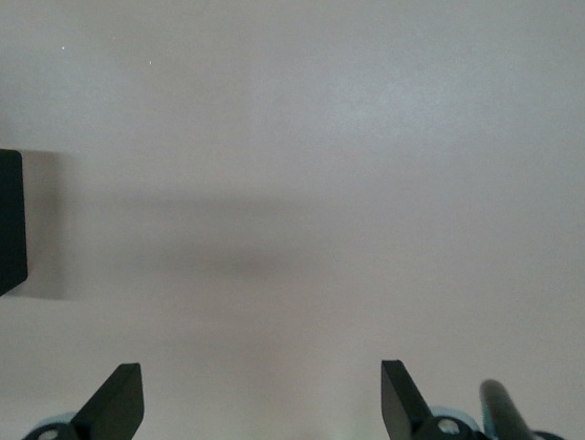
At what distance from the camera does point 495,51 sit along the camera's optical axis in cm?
57.3

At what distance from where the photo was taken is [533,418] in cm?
67.7

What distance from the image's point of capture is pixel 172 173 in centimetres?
63.7

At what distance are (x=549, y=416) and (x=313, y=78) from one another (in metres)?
0.671

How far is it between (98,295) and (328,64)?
532 mm

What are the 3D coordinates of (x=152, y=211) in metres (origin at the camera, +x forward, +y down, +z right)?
(0.651, -0.014, -0.225)

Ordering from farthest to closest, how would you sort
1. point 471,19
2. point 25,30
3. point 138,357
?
1. point 138,357
2. point 25,30
3. point 471,19

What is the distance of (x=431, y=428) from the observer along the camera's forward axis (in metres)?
0.111

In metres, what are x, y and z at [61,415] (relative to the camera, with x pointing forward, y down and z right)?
(0.737, 0.359, -0.426)

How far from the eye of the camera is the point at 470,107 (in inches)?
23.21

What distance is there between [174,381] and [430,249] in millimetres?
490

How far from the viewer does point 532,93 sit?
0.580 m

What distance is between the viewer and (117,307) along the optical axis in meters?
0.687

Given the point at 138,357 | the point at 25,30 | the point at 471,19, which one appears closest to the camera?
the point at 471,19

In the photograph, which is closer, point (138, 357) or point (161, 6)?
point (161, 6)

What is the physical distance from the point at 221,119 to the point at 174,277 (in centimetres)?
26.9

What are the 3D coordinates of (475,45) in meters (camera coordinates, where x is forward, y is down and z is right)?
(0.573, -0.247, 0.259)

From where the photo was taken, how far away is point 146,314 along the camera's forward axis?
27.02 inches

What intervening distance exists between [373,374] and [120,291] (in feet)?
1.476

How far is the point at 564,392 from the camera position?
0.664 meters

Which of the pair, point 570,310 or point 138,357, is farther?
point 138,357

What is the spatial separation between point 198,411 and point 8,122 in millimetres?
577
